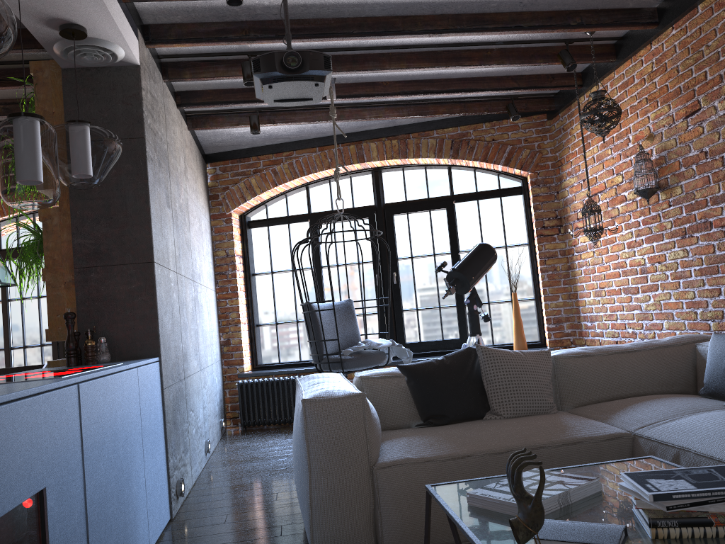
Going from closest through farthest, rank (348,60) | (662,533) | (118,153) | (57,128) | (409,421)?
(662,533) < (57,128) < (118,153) < (409,421) < (348,60)

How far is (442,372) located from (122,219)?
6.07 feet

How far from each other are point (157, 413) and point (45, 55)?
7.72 ft

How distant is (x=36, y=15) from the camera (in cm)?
279

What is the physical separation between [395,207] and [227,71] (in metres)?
2.51

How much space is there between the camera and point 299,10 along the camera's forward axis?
3595 mm

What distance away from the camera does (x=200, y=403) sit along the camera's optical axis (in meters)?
4.50

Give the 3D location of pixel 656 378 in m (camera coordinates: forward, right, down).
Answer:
(3.35, 1.57, 0.55)

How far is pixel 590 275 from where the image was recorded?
523 centimetres

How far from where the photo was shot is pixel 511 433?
2.70 m

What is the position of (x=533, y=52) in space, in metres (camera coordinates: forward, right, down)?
(4.41, 1.20, -1.57)

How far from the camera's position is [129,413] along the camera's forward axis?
2.60 metres

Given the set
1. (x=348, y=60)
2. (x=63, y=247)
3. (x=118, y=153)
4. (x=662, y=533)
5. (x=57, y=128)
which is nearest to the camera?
(x=662, y=533)

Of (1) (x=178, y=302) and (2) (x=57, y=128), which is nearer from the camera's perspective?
(2) (x=57, y=128)

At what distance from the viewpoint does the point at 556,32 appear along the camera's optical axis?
422cm

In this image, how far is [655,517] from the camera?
1.37 meters

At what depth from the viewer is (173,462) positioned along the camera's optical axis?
11.0ft

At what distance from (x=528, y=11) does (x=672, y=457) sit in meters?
2.77

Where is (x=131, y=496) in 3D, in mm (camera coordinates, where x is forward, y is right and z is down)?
(2518, -927, 885)

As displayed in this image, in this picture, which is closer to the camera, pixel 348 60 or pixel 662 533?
pixel 662 533

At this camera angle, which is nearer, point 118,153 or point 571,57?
point 118,153

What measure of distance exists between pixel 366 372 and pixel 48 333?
1.72 metres

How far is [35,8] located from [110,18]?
1.01ft
